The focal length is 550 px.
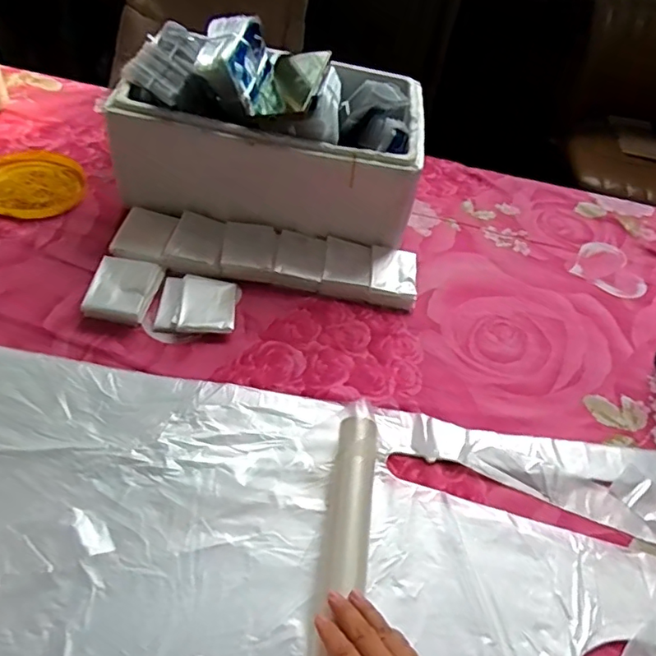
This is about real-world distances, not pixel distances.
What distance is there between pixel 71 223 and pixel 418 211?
504mm

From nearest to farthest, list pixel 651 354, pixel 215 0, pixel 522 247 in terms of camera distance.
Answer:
1. pixel 651 354
2. pixel 522 247
3. pixel 215 0

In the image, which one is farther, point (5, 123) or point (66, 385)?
point (5, 123)

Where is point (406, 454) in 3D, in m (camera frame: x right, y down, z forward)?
(0.086, 0.137, 0.591)

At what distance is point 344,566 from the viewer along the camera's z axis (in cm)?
48.3

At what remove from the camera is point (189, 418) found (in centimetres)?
58.8

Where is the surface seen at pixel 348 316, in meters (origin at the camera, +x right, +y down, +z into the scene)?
(0.028, -0.014, 0.717)

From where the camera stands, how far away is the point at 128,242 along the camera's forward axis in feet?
2.380

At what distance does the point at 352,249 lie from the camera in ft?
2.540

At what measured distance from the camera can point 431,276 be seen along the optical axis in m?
0.781

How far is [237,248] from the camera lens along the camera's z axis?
744 millimetres

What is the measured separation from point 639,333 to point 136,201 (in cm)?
71.8

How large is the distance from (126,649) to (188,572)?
72 millimetres

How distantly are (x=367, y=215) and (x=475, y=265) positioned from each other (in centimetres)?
19.0

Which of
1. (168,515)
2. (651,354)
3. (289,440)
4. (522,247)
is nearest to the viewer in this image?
(168,515)

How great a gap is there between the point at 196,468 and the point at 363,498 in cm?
16.8

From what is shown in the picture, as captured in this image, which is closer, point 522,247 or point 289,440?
point 289,440

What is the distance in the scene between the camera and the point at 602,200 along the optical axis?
0.958 meters

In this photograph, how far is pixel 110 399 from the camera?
599mm

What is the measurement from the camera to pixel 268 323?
0.692 m

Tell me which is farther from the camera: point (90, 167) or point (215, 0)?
point (215, 0)

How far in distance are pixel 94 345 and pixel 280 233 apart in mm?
278

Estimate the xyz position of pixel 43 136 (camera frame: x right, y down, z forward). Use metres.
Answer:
(-0.435, -0.294, 0.896)
